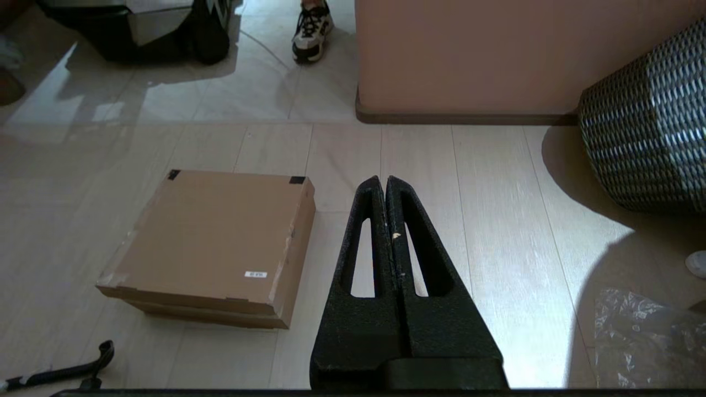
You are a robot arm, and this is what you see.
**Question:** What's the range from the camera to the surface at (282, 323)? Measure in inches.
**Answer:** Close to 27.5 in.

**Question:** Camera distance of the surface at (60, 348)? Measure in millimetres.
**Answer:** 744 mm from the camera.

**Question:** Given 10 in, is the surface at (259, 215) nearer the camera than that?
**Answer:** No.

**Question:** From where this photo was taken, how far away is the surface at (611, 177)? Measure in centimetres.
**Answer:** Somewhere near 76.7 cm.

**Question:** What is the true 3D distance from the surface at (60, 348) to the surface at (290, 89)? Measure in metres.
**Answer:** They're about 0.901 m apart.

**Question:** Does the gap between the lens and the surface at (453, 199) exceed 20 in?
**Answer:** Yes.

